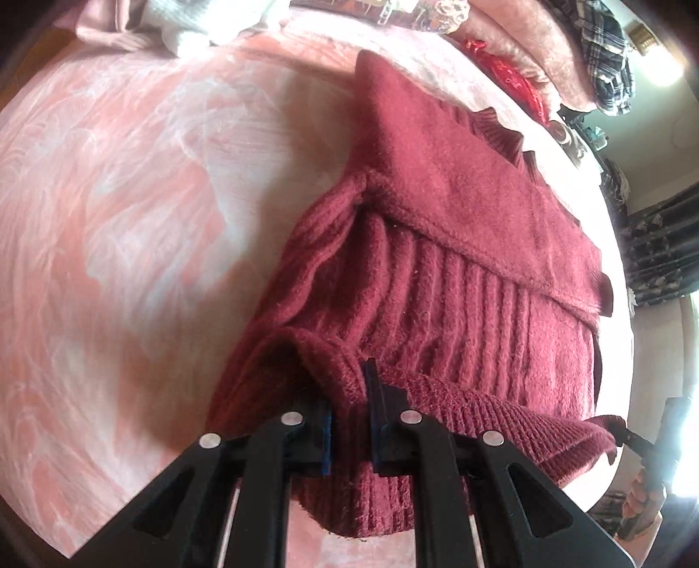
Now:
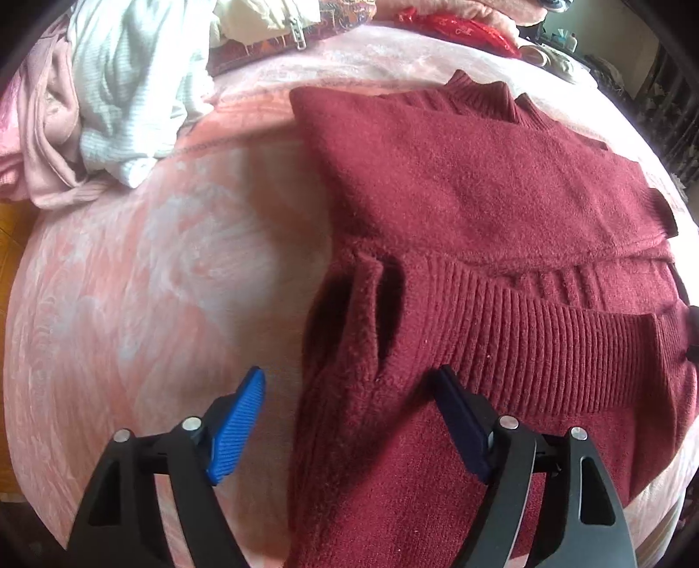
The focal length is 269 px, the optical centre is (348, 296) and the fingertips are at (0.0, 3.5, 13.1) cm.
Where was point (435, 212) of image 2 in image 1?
[431, 186]
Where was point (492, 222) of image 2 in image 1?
[467, 215]
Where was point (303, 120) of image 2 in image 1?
[364, 75]
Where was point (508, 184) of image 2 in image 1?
[489, 199]
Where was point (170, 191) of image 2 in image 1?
[211, 73]
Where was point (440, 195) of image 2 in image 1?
[438, 178]
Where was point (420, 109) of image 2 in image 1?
[448, 117]
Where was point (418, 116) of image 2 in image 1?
[445, 120]
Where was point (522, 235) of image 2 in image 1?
[486, 236]
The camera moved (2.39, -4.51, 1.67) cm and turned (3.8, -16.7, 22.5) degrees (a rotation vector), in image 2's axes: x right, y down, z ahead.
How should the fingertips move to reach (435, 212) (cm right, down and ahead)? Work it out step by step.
Match in image 1: (431, 186)
Lens distortion: too large to triangulate
Depth by eye ≈ 13.9 cm
Right of the camera ≈ 4.8 cm
Down from the camera ≈ -4.7 cm
From the fingertips = (right, down, depth) - fingertips = (4.8, -4.7, 13.9) - (0.0, 3.5, 13.1) = (4.8, -8.2, 0.8) cm
Would closing now pinch that exact spot? no
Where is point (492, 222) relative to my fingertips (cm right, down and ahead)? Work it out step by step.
Match in image 1: (467, 215)
Lens distortion: too large to triangulate
Depth by eye ≈ 14.1 cm
Right of the camera ≈ 8.6 cm
Down from the camera ≈ -4.5 cm
From the fingertips = (right, down, depth) - fingertips = (8.6, -4.5, 14.1) - (0.0, 3.5, 13.1) = (8.6, -8.0, 1.0) cm
Would closing now pinch that exact spot? no
